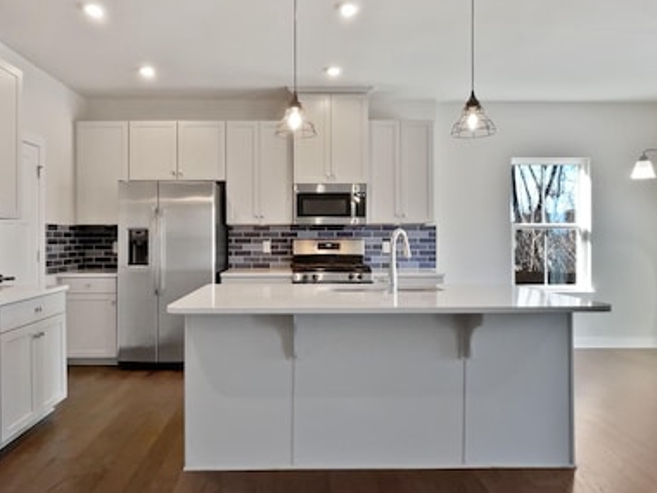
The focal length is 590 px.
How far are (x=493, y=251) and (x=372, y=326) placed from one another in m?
3.61

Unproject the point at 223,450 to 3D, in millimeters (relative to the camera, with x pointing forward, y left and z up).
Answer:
(2841, 523, -1017)

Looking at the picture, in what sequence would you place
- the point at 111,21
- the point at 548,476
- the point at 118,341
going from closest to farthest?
the point at 548,476 < the point at 111,21 < the point at 118,341

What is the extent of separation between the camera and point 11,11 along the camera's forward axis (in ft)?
12.2

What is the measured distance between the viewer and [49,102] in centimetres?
508

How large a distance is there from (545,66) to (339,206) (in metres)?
2.08

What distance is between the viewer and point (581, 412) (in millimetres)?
3909

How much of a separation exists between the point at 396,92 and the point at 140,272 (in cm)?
294

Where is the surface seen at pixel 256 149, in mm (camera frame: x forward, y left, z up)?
(5635, 691, 910)

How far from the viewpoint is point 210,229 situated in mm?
5305

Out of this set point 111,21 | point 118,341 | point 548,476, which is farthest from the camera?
point 118,341

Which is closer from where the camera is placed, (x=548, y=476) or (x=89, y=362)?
(x=548, y=476)

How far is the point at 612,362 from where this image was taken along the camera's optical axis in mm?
5549

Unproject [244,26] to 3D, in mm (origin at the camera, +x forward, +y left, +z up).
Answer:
(4031, 571, 1464)

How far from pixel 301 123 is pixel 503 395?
1.75 m

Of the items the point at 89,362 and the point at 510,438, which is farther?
the point at 89,362

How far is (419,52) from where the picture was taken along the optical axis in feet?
15.2

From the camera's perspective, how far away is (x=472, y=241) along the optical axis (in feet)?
20.2

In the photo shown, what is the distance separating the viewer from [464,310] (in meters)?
2.55

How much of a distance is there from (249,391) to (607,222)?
15.9 feet

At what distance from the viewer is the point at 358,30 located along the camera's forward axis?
13.6ft

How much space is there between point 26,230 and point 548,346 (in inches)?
157

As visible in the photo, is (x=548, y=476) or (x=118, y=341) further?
(x=118, y=341)
